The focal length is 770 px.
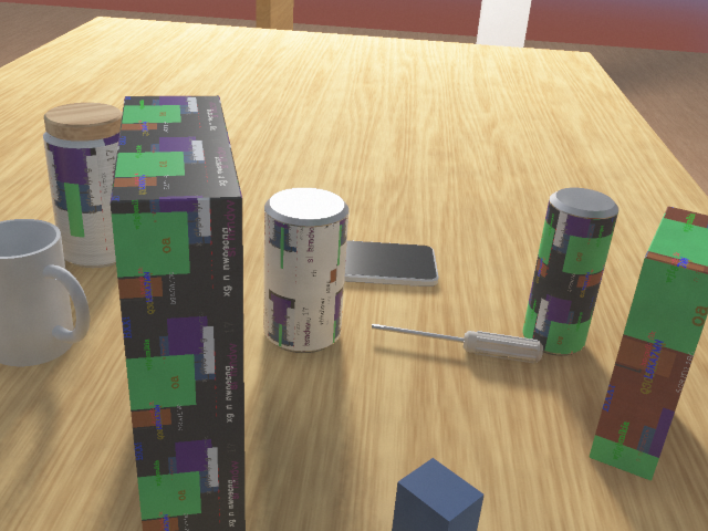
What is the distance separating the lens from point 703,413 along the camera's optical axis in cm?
59.4

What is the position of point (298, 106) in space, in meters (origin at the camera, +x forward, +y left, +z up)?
(1.211, 0.089, 0.251)

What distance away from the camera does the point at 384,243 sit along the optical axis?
793 mm

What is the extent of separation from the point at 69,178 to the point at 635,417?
1.651ft

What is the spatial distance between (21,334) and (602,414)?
42.6 centimetres

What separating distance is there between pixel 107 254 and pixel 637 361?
1.567 ft

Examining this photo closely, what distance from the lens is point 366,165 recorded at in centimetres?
100.7

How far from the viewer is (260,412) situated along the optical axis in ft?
1.840

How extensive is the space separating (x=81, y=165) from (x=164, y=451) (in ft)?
1.151

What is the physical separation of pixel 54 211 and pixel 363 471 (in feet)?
1.292

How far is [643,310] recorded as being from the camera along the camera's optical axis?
0.478m

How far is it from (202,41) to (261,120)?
1.666ft

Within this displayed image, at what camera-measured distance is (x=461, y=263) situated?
2.568 feet

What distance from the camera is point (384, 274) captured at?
0.736 meters

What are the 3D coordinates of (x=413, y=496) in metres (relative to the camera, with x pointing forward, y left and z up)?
(0.445, -0.034, -0.134)

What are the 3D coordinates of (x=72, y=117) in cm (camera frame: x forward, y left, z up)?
(67.4, 25.0, 13.1)

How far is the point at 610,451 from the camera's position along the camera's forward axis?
531mm

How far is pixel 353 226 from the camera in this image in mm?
844
